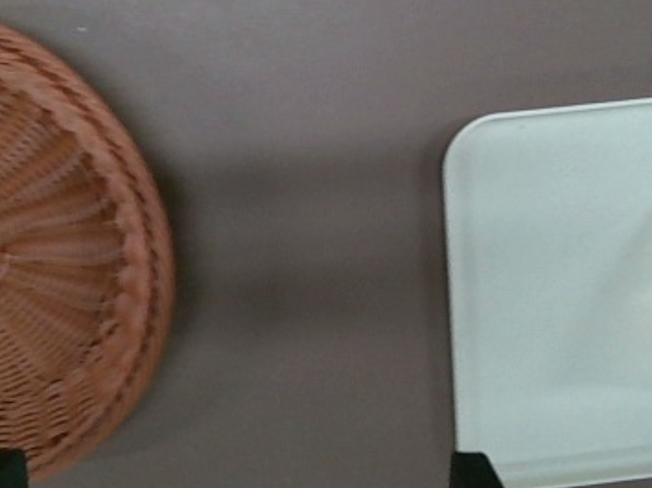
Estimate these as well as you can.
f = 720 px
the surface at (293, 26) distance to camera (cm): 42.2
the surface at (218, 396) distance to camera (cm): 48.3
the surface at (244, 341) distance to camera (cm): 47.3
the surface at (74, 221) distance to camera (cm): 42.7
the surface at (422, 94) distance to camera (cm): 43.9
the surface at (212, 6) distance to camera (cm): 41.5
